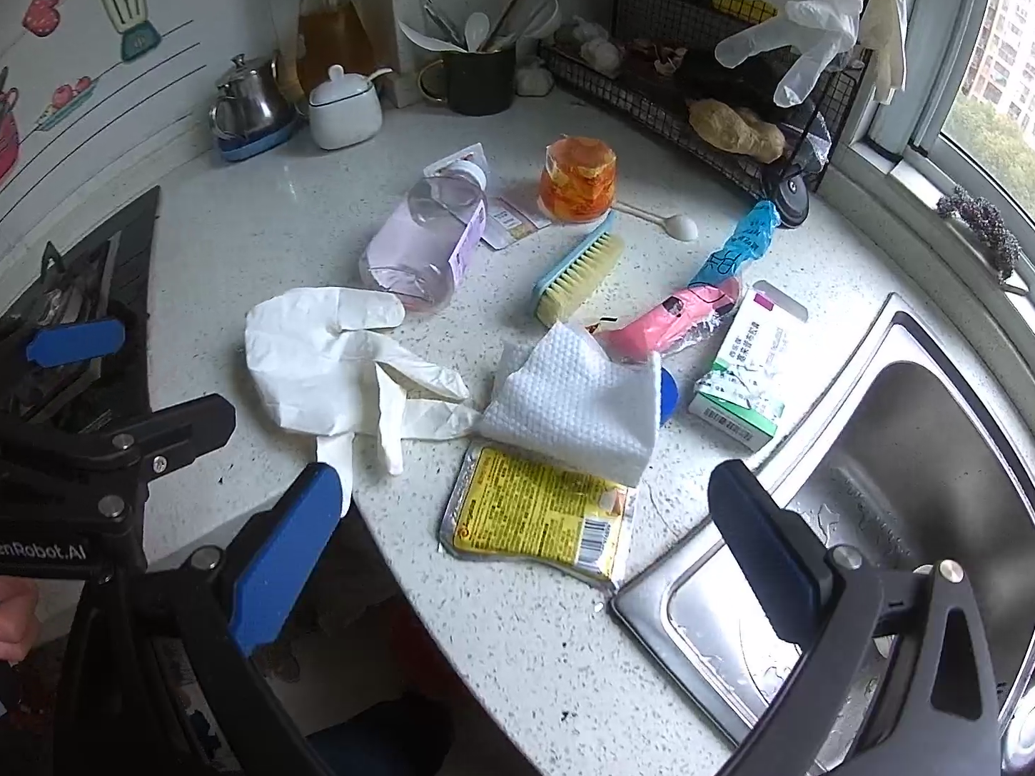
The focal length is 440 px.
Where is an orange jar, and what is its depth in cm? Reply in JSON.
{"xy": [579, 178], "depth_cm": 33.4}
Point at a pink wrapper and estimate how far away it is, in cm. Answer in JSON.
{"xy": [667, 321], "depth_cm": 26.5}
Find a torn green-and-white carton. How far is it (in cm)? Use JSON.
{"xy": [745, 372], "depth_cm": 25.6}
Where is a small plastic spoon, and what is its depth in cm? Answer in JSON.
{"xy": [667, 222], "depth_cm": 37.1}
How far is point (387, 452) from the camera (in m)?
0.229
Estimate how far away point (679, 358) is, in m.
0.292
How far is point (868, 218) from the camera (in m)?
0.384
